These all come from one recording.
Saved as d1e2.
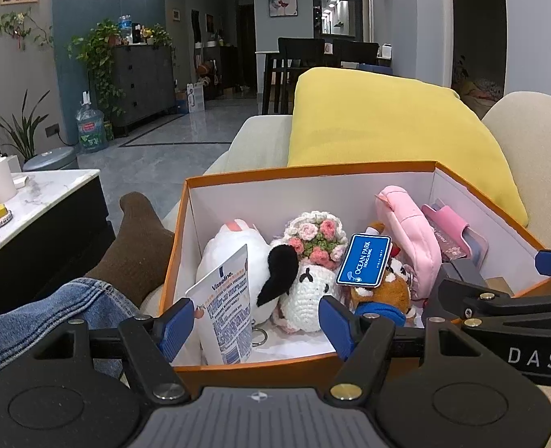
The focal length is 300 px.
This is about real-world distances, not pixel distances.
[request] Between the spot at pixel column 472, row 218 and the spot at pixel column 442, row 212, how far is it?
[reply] 3.6 cm
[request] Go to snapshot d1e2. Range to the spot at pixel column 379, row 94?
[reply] 48.5 cm
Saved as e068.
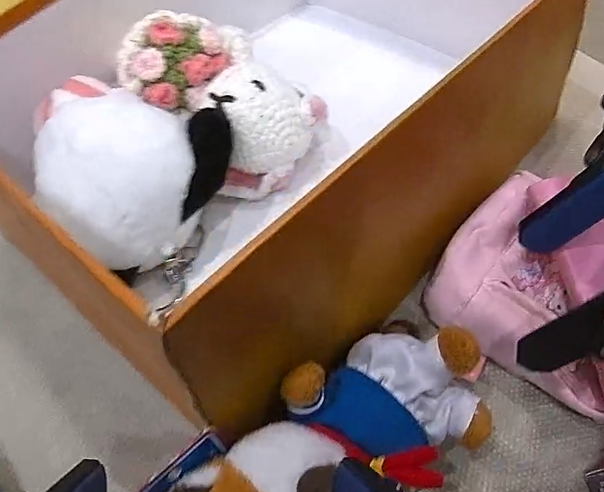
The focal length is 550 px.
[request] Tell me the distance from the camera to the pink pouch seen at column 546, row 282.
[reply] 23.8 cm
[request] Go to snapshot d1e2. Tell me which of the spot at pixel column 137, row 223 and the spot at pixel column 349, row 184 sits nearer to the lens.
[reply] The spot at pixel column 349, row 184
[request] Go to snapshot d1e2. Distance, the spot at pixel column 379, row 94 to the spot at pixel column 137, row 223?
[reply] 45.8 cm
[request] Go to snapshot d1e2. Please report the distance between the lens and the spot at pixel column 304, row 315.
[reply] 21.7 cm
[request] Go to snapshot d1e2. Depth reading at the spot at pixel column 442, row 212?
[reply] 27.5 cm
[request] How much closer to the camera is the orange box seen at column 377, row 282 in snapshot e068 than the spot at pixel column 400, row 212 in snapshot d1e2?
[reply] 3.8 cm
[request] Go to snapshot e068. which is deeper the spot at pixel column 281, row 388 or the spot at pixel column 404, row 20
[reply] The spot at pixel column 404, row 20
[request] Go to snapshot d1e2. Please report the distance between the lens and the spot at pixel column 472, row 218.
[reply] 26.1 cm
